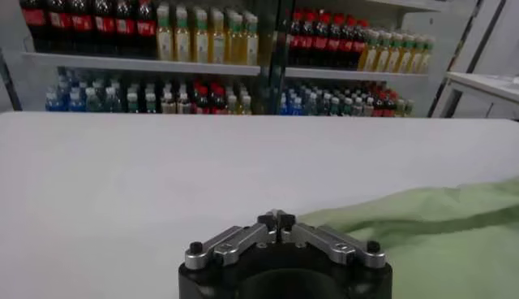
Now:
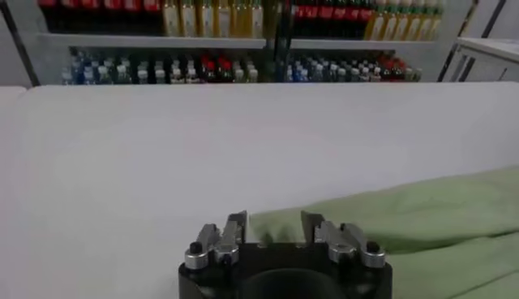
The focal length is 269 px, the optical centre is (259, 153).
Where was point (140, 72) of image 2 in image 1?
[130, 95]
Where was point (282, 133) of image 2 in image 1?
[278, 173]
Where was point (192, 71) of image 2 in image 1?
[184, 96]
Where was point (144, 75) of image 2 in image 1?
[134, 98]
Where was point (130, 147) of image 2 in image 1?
[103, 188]
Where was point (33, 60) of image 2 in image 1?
[16, 79]
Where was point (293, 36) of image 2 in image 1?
[287, 65]
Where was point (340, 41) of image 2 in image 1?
[334, 71]
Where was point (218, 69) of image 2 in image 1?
[211, 94]
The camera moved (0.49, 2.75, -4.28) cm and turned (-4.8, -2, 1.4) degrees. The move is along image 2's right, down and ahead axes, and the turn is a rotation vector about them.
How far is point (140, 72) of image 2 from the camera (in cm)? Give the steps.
In image 1: (130, 95)
Lens distortion: small
Corrected for the turn = (130, 95) rotated by (4.8, 2, -1.4) degrees = (137, 75)
Parallax in x = 137 - 140 = -3 px, too small to triangulate
Depth by eye ~ 118.9 cm
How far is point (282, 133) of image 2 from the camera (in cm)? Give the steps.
In image 1: (278, 173)
Lens distortion: small
Corrected for the turn = (278, 173) rotated by (4.8, 2, -1.4) degrees = (288, 150)
Parallax in y = 150 - 133 = 17 px
Pixels from centre = 150 - 153 = -3 px
Depth = (focal length * move down - pixels from centre * move ahead) / parallax = (269 * 2.75 - (-3) * (-4.28)) / 17 = (739.75 - 12.84) / 17 = 726.91 / 17 = 42.8 cm
